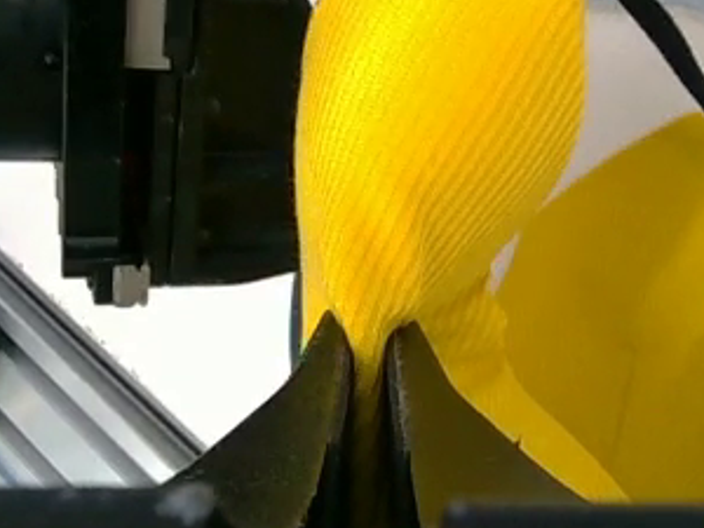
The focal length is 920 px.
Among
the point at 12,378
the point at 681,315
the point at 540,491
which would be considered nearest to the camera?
the point at 540,491

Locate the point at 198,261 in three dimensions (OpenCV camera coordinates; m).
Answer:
(-0.032, -0.001, 0.197)

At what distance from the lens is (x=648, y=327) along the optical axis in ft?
0.82

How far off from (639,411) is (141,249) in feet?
0.46

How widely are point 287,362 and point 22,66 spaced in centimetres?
21.0

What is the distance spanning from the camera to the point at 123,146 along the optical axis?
176 mm

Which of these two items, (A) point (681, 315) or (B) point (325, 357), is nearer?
(B) point (325, 357)

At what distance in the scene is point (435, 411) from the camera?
4.00 inches

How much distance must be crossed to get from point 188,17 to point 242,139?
0.03 meters

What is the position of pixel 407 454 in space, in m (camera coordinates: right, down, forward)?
(0.005, 0.018, 0.089)

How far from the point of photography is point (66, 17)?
6.33 inches

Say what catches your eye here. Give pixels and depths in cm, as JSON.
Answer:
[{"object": "yellow bra", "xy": [442, 109], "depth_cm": 12.5}]

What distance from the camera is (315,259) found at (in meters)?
0.13

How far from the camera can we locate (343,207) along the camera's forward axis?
0.412 ft

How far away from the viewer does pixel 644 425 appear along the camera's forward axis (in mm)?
246

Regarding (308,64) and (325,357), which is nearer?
(325,357)

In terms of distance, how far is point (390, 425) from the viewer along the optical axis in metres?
0.10

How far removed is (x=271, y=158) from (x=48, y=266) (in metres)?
0.26
